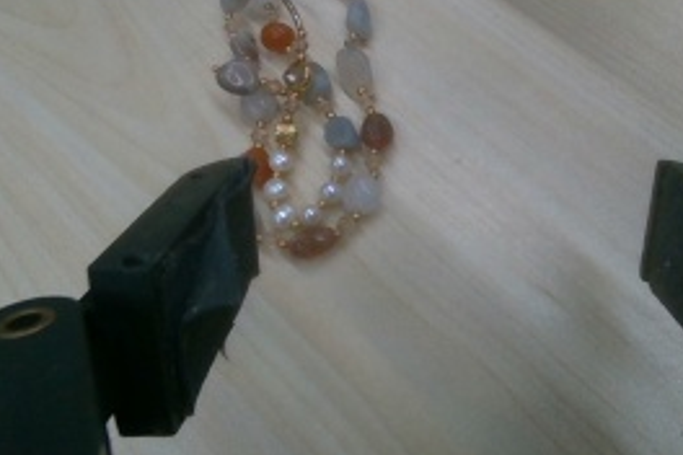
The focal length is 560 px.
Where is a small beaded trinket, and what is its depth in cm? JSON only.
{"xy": [303, 231], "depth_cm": 12.9}
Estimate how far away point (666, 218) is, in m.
0.09
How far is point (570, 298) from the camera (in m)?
0.12
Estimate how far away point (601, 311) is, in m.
0.12
